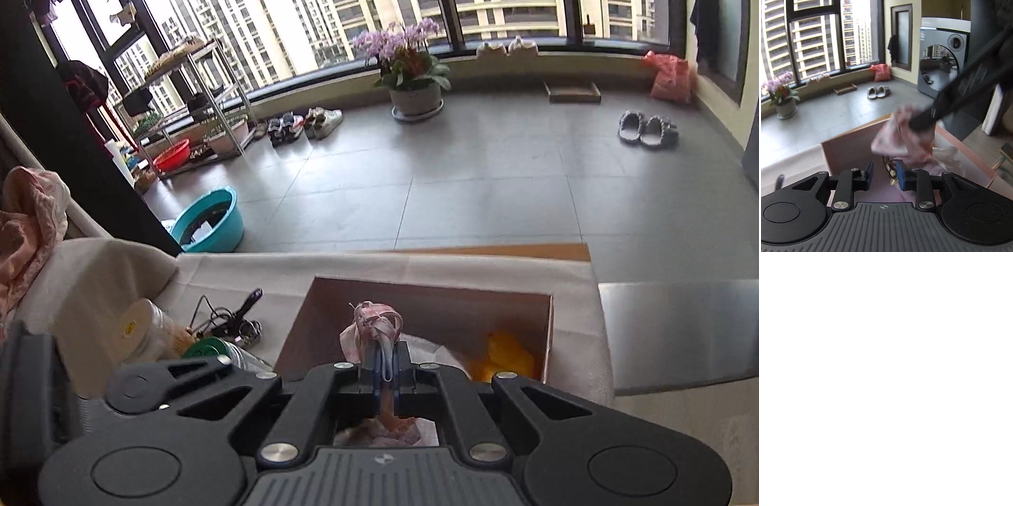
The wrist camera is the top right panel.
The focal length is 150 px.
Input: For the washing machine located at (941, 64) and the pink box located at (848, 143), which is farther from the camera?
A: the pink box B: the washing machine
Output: B
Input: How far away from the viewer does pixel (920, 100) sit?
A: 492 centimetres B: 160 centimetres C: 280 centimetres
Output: B
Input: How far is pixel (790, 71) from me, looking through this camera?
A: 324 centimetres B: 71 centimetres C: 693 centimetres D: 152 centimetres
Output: D
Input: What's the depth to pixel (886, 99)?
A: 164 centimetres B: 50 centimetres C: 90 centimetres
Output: A
